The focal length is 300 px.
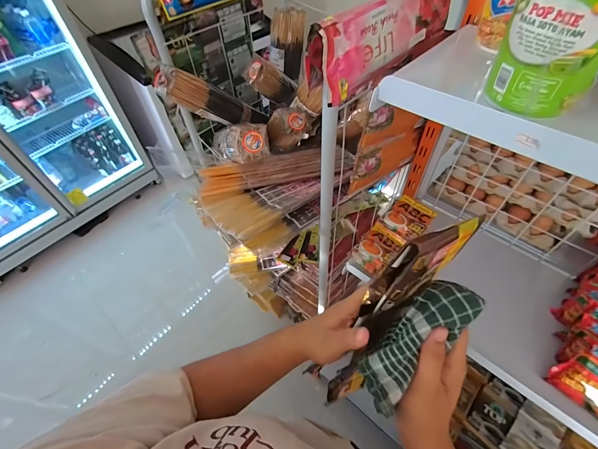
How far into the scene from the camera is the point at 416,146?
65.9 centimetres

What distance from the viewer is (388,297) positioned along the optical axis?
27.5cm

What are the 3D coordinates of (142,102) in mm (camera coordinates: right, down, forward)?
(-950, -743, 1789)

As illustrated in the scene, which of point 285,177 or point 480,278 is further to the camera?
point 480,278

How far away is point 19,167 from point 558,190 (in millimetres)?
2228

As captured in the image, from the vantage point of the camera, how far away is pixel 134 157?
1938 millimetres

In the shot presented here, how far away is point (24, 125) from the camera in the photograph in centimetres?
149.7

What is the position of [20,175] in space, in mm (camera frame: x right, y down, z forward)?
(-1484, -264, 1574)

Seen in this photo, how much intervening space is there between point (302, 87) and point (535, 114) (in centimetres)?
43.5

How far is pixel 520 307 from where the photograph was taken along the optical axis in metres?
0.707

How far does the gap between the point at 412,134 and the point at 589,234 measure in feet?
1.270

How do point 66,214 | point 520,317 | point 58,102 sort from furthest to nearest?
point 66,214 → point 58,102 → point 520,317

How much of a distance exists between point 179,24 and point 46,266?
76.03 inches

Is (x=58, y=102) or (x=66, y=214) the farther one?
(x=66, y=214)

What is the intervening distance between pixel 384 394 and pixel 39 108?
1.987 metres

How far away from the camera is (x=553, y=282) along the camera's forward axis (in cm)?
66.0

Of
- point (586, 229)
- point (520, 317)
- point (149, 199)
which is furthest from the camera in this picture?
point (149, 199)

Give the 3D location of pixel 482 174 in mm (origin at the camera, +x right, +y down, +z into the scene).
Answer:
(397, -109, 638)

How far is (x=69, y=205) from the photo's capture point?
1.744 m

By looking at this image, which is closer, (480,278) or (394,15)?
(394,15)

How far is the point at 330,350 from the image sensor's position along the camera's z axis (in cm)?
30.7

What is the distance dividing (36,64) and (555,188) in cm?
207.1

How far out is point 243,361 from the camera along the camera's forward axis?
36.5 centimetres
